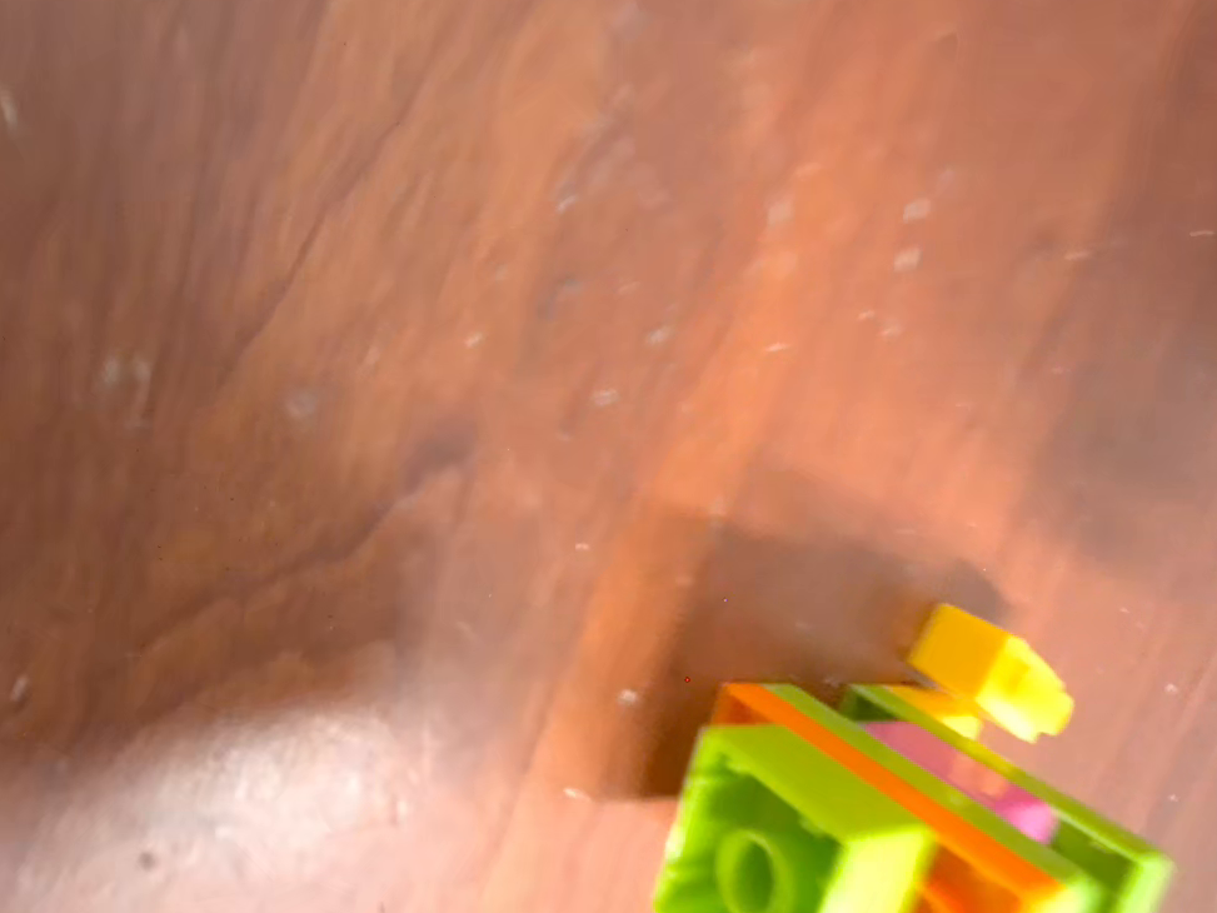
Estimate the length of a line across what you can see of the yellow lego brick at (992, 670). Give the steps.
Real size ≈ 3.7 cm
Edge pixels: (924, 629), (1069, 718)
Size in the image = √((1069 - 924)² + (718 - 629)²) = 170 px
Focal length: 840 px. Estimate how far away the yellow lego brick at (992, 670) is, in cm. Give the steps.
Depth = focal length × real size / size in the image = 840 × 3.7 / 170 = 18.3 cm
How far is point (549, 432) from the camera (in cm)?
11.6
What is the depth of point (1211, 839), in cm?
41.6
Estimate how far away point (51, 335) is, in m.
0.081
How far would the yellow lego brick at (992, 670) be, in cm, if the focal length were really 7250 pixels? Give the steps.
Depth = focal length × real size / size in the image = 7250 × 3.7 / 170 = 157.8 cm
